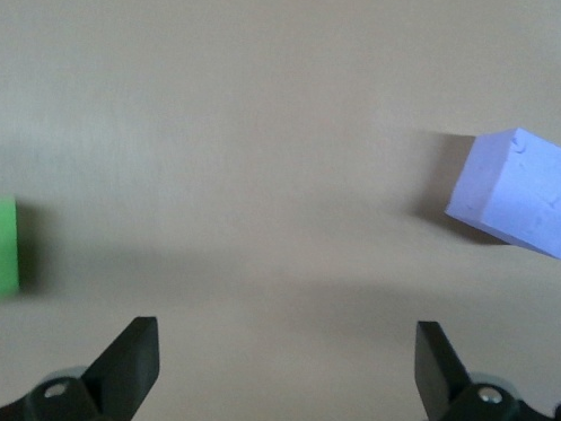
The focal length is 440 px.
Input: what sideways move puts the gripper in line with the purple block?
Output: 0.135 m to the right
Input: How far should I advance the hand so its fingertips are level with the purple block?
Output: 0.102 m
